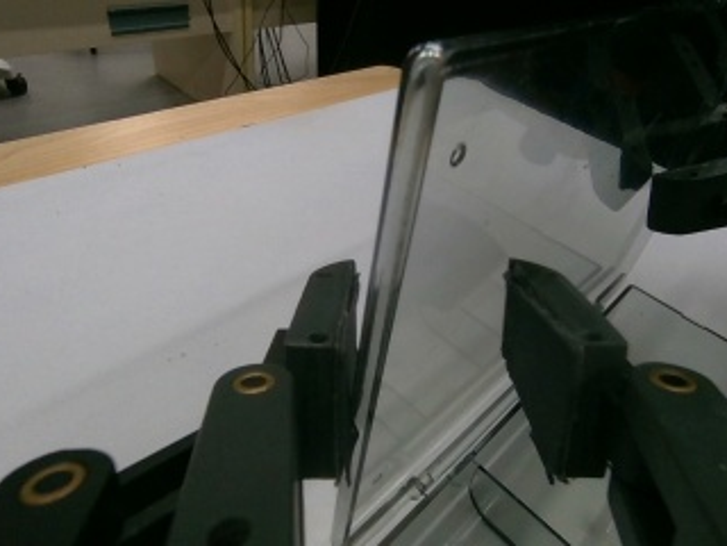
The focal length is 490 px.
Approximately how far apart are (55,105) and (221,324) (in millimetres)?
1725

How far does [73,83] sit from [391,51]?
118.5 cm

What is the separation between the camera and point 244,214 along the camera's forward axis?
305 mm

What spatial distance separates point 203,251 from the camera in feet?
0.903

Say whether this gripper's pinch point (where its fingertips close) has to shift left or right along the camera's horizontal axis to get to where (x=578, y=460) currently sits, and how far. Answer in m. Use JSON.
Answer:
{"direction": "right", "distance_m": 0.019}

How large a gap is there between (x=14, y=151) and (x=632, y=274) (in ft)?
1.429

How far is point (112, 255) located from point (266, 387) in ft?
0.762

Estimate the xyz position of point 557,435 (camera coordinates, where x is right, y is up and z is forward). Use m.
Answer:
(0.029, -0.025, 0.073)

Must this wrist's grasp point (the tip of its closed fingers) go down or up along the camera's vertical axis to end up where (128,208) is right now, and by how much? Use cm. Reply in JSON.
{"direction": "up", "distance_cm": 4.6}

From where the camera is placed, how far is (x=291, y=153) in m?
0.370

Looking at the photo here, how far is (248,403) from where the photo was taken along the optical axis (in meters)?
0.064

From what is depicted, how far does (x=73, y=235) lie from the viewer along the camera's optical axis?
10.68 inches

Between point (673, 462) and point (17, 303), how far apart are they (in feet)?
0.871

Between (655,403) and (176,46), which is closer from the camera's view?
(655,403)

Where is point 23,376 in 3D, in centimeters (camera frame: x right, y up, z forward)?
(-13.9, -4.2, 20.5)

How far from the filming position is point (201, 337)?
0.756 ft

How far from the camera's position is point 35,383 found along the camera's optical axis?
20.3 centimetres

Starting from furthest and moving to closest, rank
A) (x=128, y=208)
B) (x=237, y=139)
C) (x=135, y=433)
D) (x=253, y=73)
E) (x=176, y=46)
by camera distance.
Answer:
(x=176, y=46), (x=253, y=73), (x=237, y=139), (x=128, y=208), (x=135, y=433)

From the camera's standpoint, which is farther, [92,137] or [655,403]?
[92,137]

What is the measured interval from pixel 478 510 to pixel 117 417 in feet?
0.474

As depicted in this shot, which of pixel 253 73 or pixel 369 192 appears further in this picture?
pixel 253 73

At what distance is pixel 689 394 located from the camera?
62 millimetres

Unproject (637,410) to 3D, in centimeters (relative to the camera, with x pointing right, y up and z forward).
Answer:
(3.5, -1.8, 6.2)

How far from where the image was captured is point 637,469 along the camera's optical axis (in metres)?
0.063

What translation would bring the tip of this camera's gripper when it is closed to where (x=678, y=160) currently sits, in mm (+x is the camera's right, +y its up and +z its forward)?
(108, 51, 72)

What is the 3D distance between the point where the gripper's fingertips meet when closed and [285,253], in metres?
0.180

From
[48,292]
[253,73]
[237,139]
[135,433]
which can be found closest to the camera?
[135,433]
